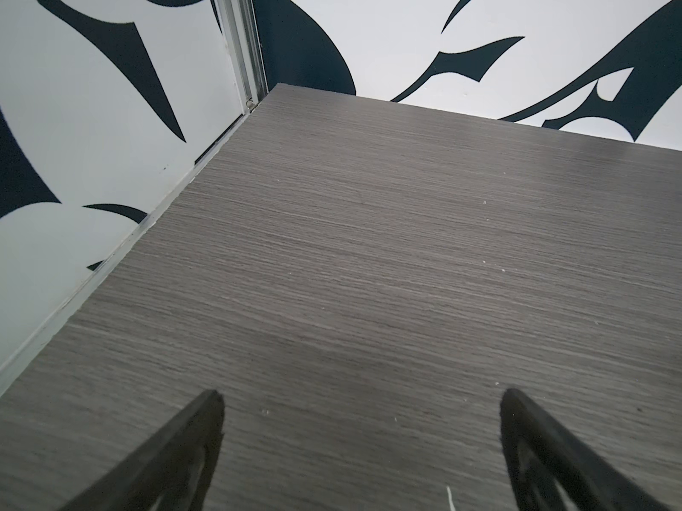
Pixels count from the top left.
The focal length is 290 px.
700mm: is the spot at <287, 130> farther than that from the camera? no
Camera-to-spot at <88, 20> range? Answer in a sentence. The depth is 220mm.
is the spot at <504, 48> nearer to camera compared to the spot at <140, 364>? no
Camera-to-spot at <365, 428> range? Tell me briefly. 156mm, roughly.
